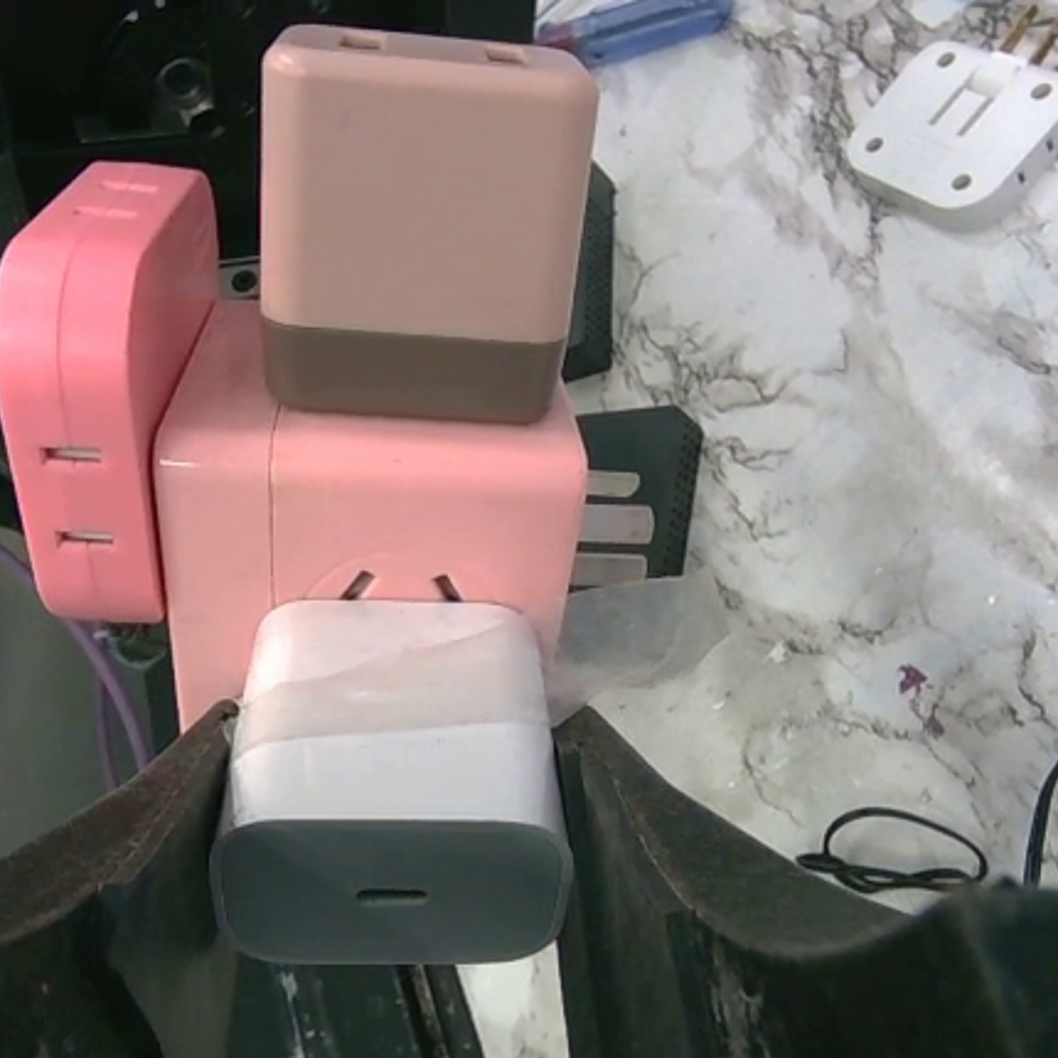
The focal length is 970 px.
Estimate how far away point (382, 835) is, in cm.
10.8
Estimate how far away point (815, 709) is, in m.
0.329
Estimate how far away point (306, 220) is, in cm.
11.7
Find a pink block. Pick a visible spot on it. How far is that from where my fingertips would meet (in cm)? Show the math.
Where the fingertips would meet: pixel (419, 724), depth ≈ 14.9 cm
Pink block: pixel (102, 296), depth ≈ 11.8 cm
Forward = object depth - fingertip depth = 11.8 - 14.9 = -3.1 cm
Right of the fingertips ≈ -3.8 cm
Down from the fingertips ≈ -5.6 cm
Distance = √(forward² + right² + down²) = √((-3.1)² + (-3.8)² + (-5.6)²) = 7.4 cm
